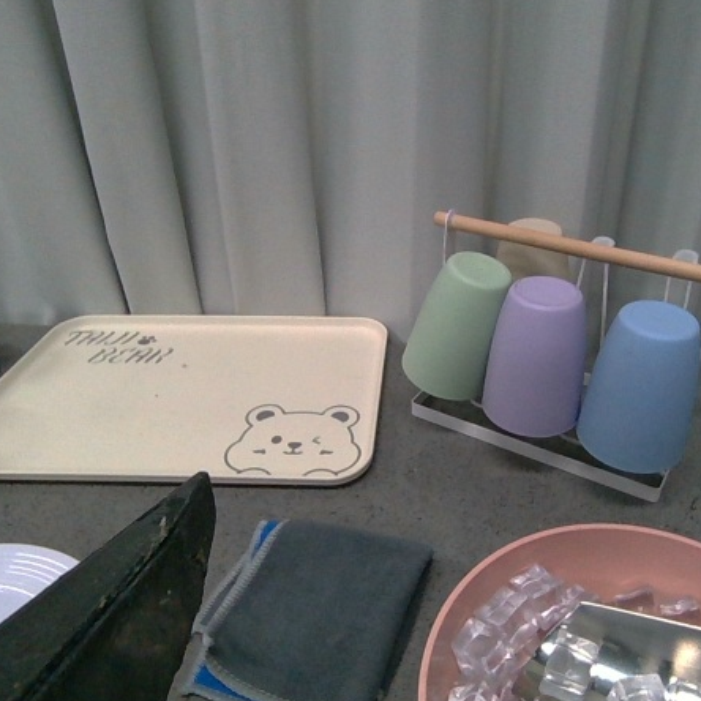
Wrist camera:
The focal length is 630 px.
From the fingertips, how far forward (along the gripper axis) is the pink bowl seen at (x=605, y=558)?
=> It's 6.3 in.
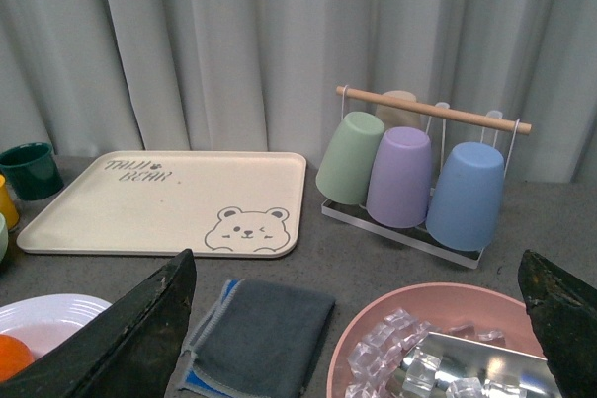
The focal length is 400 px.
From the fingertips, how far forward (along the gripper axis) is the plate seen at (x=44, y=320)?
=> It's 7.6 in.
